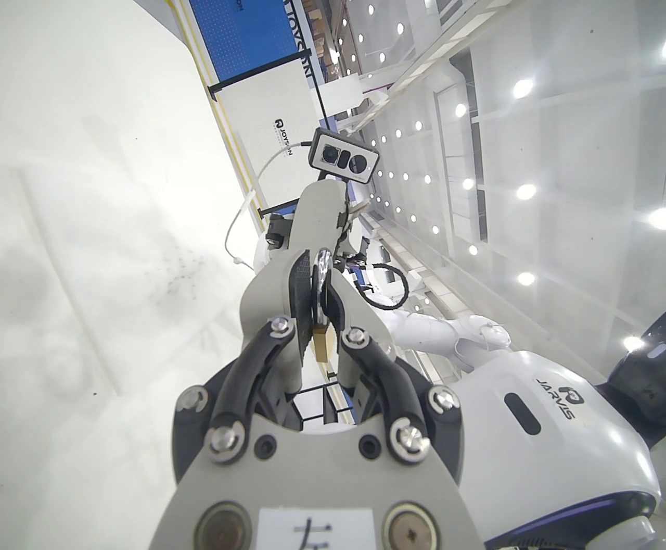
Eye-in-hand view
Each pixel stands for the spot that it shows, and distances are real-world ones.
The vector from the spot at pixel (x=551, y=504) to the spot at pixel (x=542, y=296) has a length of 5.35 metres.
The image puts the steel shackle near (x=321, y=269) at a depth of 0.13 metres.
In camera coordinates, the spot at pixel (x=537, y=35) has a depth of 2.83 metres.
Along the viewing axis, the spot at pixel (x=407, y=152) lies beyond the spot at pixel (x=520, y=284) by 1.30 metres.
